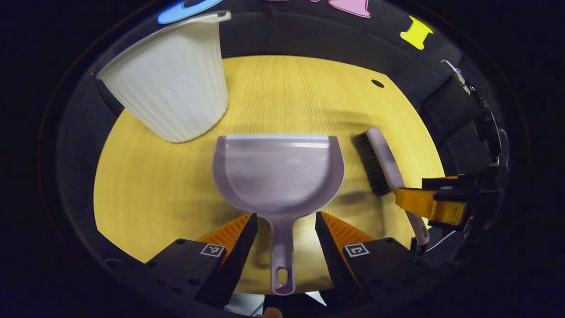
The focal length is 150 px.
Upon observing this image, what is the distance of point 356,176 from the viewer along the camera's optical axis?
216 mm

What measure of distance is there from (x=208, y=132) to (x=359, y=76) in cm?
44.0

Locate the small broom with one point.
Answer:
[380,163]

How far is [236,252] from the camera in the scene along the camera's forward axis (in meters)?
0.081

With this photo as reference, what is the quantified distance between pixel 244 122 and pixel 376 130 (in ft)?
0.744

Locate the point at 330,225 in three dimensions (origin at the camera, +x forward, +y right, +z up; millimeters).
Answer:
(107, 39, -61)

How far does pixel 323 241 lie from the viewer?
108 millimetres

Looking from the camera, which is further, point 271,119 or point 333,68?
point 333,68

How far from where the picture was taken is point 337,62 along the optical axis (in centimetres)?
36.9

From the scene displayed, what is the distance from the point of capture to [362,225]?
182 mm

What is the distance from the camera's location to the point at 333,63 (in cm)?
36.2

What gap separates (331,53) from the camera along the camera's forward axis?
1.096 ft

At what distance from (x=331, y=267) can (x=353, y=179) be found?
0.545ft

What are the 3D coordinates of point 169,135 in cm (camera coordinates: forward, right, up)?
(19.6, -18.6, 4.6)

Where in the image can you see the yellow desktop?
[138, 189]

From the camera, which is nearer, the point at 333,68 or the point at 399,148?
the point at 399,148

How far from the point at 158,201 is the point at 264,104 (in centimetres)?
27.8

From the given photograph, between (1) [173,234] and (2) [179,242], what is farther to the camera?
(1) [173,234]

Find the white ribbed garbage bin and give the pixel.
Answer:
[174,80]

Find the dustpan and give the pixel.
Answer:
[278, 172]

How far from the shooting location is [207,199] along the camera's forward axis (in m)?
0.190
